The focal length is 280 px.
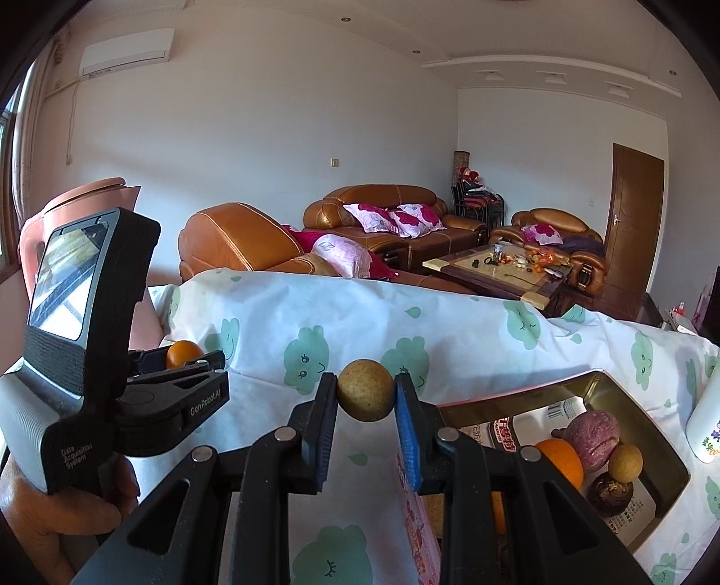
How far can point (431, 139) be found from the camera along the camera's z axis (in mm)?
3405

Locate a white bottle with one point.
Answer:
(707, 413)

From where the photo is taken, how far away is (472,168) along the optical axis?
3836 millimetres

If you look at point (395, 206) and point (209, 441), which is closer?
point (209, 441)

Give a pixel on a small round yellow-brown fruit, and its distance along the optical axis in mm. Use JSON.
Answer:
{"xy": [366, 389], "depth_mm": 108}

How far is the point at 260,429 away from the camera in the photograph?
19.0cm

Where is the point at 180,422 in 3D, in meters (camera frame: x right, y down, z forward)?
(-0.077, 0.047, 0.091)

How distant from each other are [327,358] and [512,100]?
4.830m

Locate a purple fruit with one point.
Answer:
(591, 434)

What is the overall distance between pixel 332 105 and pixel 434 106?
1905mm

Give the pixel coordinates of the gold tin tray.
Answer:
(598, 383)

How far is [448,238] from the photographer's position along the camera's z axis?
266.8 centimetres

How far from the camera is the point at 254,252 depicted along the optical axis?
102.7 cm

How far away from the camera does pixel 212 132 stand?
1.639 meters

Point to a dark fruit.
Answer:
(609,492)

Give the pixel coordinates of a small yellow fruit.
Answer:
(625, 463)

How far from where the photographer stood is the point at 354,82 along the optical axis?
2.283 metres

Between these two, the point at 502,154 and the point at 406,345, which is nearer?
the point at 406,345

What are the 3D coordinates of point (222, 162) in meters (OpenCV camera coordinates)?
(-1.155, -1.211, 1.815)

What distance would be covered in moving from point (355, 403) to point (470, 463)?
57 millimetres

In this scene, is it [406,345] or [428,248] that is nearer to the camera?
[406,345]

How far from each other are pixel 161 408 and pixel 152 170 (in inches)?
90.77

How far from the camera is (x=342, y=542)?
0.113 m
